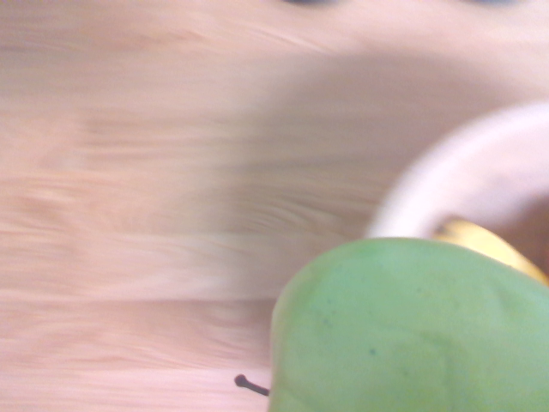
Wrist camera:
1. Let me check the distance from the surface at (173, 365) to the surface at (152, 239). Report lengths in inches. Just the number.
3.8
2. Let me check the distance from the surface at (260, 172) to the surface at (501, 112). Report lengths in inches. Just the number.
7.9
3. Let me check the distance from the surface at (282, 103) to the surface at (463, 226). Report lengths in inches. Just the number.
6.7
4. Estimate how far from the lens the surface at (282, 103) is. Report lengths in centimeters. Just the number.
42.6
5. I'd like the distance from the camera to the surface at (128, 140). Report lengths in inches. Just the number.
16.3
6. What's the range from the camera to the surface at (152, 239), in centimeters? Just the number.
40.3
